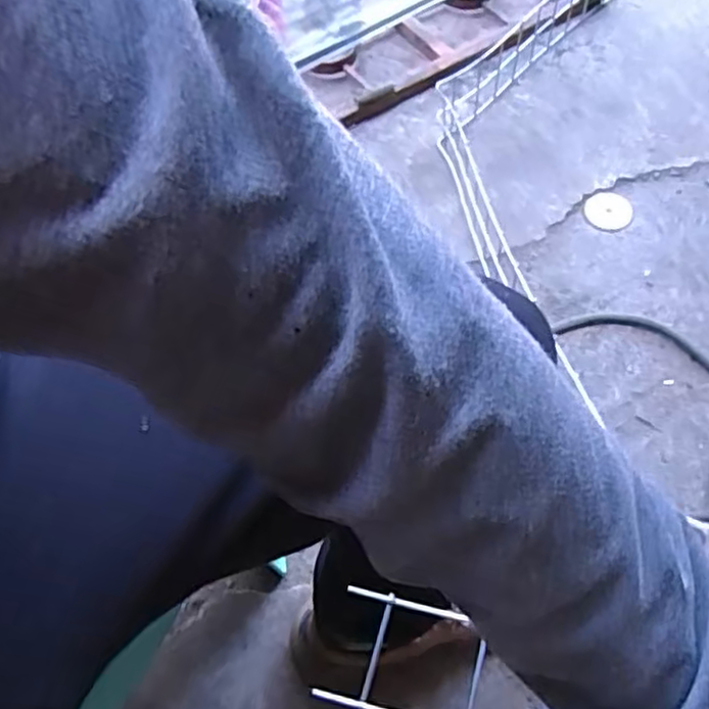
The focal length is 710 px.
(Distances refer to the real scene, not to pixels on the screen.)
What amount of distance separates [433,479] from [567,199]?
98.3 centimetres

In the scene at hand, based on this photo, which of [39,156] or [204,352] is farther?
[204,352]

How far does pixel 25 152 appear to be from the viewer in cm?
13.2

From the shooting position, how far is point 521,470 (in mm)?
181

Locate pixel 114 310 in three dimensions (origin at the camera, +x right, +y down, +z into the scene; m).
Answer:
(-0.046, -0.009, 0.148)

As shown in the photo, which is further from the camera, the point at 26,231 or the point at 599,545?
the point at 599,545

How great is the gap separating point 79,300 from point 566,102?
45.63 inches

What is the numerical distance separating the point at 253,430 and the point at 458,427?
0.166 ft

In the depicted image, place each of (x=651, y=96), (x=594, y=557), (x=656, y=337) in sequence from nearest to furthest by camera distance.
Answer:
(x=594, y=557)
(x=656, y=337)
(x=651, y=96)

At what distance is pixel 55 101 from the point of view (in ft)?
0.43

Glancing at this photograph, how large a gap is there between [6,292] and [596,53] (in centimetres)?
129.0

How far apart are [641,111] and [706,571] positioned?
42.40 inches

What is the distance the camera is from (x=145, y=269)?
0.14 meters

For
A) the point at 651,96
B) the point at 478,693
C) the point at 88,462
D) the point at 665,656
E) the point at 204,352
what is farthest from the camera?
the point at 651,96

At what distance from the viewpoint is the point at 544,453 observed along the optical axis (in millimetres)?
183

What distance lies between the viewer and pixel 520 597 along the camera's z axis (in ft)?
0.66

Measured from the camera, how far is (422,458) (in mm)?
172

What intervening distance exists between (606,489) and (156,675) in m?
0.69

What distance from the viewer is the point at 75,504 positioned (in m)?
0.37

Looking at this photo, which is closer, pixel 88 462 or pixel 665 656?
pixel 665 656

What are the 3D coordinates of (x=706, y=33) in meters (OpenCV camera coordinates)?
(0.647, -0.591, 1.230)

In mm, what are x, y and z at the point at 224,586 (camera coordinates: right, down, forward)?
(-139, 256, 799)

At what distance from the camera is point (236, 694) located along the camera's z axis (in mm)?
748
